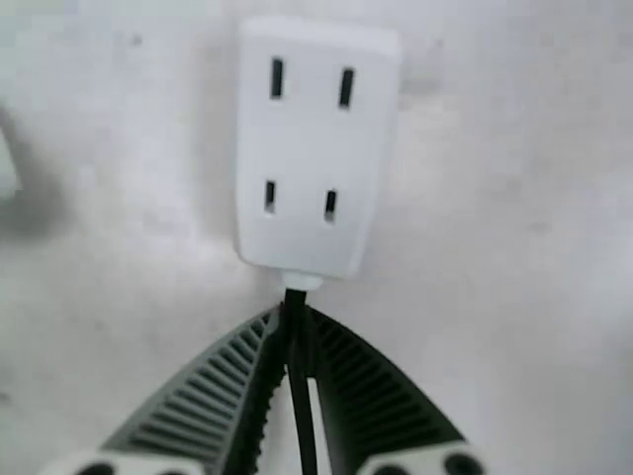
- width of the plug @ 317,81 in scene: 3 cm
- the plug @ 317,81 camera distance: 8 cm
